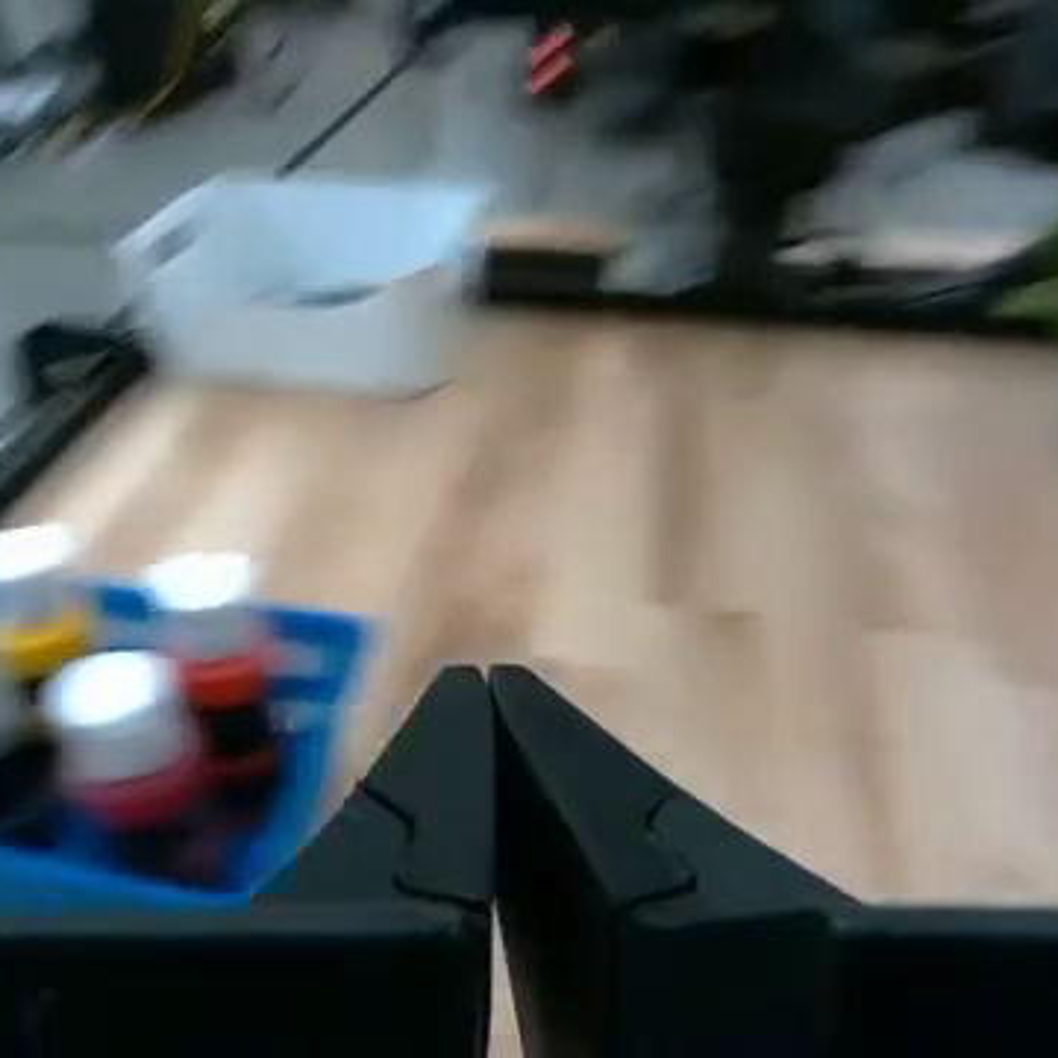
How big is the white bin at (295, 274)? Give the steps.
Actual span: about 20.1 cm
Opposite edges: (120, 274), (461, 292)
Span in pixels = sqrt((461 - 120)^2 + (292 - 274)^2) = 341 px
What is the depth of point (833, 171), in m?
0.56
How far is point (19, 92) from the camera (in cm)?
416.8
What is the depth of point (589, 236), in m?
0.70
